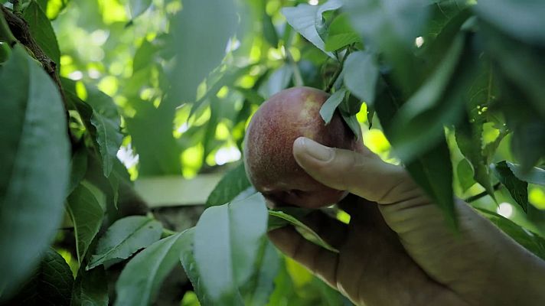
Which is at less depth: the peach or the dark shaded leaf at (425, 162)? The dark shaded leaf
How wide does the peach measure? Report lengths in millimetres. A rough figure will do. 68 mm
